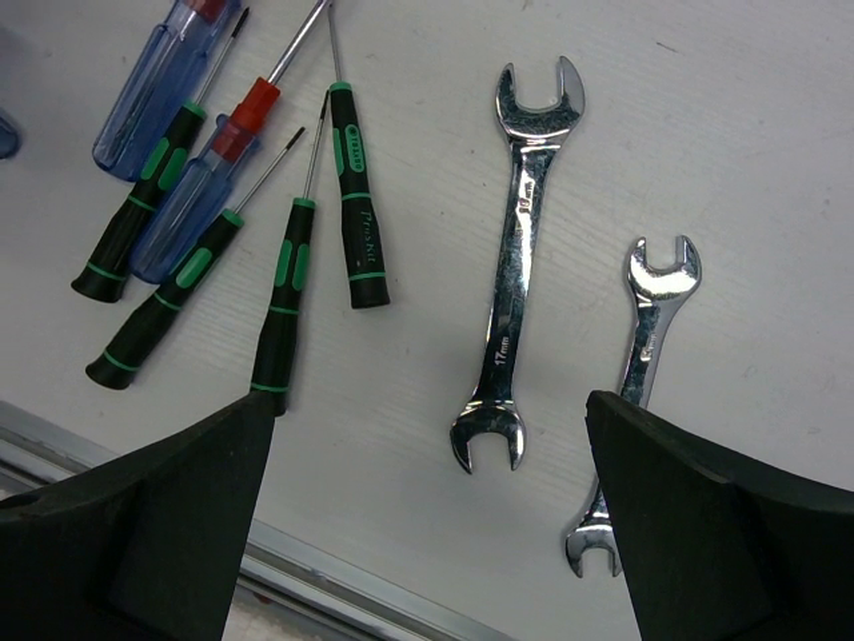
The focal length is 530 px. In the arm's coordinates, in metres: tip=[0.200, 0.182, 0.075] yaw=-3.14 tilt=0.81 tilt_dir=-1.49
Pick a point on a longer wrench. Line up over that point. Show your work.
Longer wrench: at (514, 267)
Spot straight below the gripper: (444, 369)
Error right in the picture ≈ 0.031 m
Error up in the picture ≈ 0.044 m
Picture right, in the arm's axes = (cos(yaw), sin(yaw)) = (cos(-3.14), sin(-3.14)) = (-1.000, -0.002)
Picture up, in the arm's axes = (-sin(yaw), cos(yaw)) = (0.002, -1.000)
Move = error right × picture right + error up × picture up = 0.031 × (-1.000, -0.002) + 0.044 × (0.002, -1.000) = (-0.031, -0.044) m
Target = tip + move = (0.200, 0.182) + (-0.031, -0.044) = (0.169, 0.138) m
Distance to move = √((-0.031)² + (-0.044)²) = 0.054 m
Lined up already (within 0.02 m)? 0.054 ≥ 0.02, so no
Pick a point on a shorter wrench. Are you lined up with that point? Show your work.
Shorter wrench: at (647, 361)
Spot straight below the gripper: (444, 369)
Error right in the picture ≈ 0.089 m
Error up in the picture ≈ 0.003 m
Picture right, in the arm's axes = (cos(yaw), sin(yaw)) = (cos(-3.14), sin(-3.14)) = (-1.000, -0.002)
Picture up, in the arm's axes = (-sin(yaw), cos(yaw)) = (0.002, -1.000)
Move = error right × picture right + error up × picture up = 0.089 × (-1.000, -0.002) + 0.003 × (0.002, -1.000) = (-0.089, -0.003) m
Target = tip + move = (0.200, 0.182) + (-0.089, -0.003) = (0.111, 0.179) m
Distance to move = √((-0.089)² + (-0.003)²) = 0.089 m
Lined up (within 0.02 m)? 0.089 ≥ 0.02, so no
